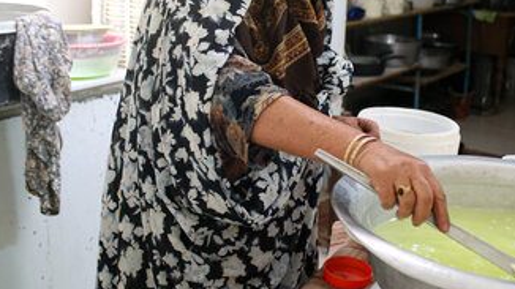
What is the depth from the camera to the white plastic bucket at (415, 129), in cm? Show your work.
Edges: (357, 116), (461, 137)
True size across the view: about 28.0 cm
Apparent size = sqrt((461 - 357)^2 + (137 - 116)^2) = 106 px
Focal length: about 680 px
Depth = focal length * true size / apparent size = 680 * 28.0 / 106 = 179.6 cm
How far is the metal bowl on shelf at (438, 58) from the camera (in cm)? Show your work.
Edges: (418, 56), (454, 56)
True size across the view: about 30.8 cm
Apparent size = 454 - 418 = 36 px
Depth = focal length * true size / apparent size = 680 * 30.8 / 36 = 581.8 cm
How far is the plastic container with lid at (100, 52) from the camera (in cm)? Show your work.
Edges: (69, 50), (124, 50)
True size across the view: about 21.7 cm
Apparent size = 124 - 69 = 55 px
Depth = focal length * true size / apparent size = 680 * 21.7 / 55 = 268.3 cm
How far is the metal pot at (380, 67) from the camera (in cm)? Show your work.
Edges: (352, 65), (405, 65)
True size across the view: about 38.8 cm
Apparent size = 405 - 352 = 53 px
Depth = focal length * true size / apparent size = 680 * 38.8 / 53 = 497.8 cm
